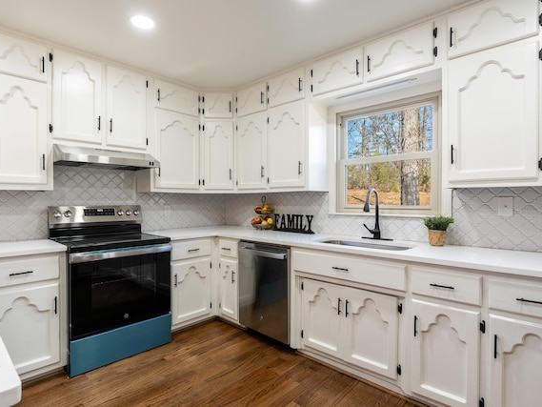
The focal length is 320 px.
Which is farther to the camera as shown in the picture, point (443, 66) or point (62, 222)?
point (62, 222)

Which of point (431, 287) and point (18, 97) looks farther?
point (18, 97)

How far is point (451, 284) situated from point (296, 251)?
1.07 meters

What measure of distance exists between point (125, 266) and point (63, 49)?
5.70ft

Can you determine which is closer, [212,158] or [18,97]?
[18,97]

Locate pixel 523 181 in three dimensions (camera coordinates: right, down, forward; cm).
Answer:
(140, -12, 179)

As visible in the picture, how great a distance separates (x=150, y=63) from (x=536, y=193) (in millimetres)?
3019

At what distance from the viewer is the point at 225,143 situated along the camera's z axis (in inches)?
135

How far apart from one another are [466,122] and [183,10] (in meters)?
1.89

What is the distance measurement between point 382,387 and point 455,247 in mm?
1037

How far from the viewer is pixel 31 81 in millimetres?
2292

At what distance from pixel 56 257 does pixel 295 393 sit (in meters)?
1.83

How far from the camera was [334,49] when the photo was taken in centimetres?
255

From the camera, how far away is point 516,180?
180 cm

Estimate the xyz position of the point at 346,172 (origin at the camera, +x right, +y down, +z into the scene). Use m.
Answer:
(0.70, -0.28, 2.97)

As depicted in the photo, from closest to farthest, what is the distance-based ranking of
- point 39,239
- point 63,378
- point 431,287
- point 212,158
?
1. point 431,287
2. point 63,378
3. point 39,239
4. point 212,158

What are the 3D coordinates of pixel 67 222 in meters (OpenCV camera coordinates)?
(-1.68, 0.16, 2.61)

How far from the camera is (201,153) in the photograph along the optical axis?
11.1 feet

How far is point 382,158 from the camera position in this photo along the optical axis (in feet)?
8.93

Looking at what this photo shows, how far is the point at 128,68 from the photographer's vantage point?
281 cm

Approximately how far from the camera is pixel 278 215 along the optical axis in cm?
339

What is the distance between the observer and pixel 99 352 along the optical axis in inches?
89.6

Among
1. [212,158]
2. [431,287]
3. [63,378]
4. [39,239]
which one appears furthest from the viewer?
[212,158]
